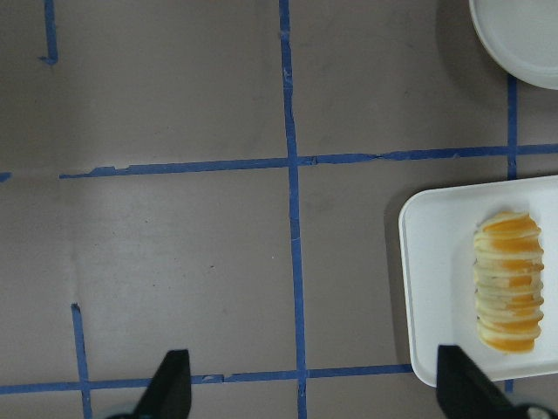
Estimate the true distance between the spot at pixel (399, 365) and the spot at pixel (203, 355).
roughly 221 millimetres
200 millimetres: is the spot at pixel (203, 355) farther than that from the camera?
yes
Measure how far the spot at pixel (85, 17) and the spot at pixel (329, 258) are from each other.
roughly 358 millimetres
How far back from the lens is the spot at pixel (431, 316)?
roughly 451 millimetres
